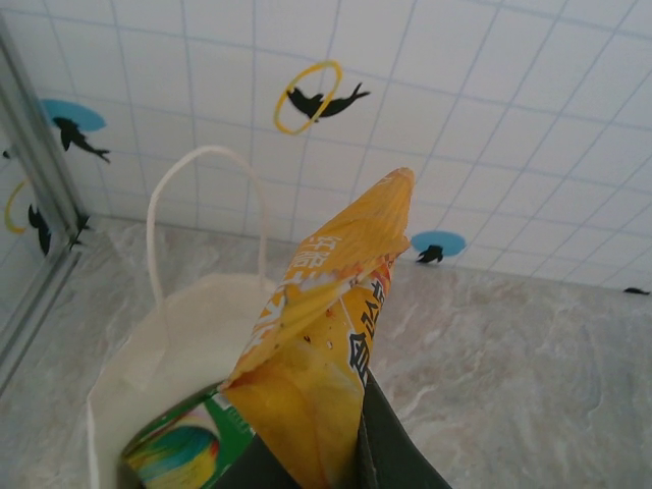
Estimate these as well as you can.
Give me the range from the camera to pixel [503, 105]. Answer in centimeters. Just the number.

45.1

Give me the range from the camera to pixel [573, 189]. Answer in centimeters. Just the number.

54.0

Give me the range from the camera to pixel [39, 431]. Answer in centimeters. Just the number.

41.4

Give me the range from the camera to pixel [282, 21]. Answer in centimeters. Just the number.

39.4

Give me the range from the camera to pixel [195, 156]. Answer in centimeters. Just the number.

51.8

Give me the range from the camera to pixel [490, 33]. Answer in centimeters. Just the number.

39.3

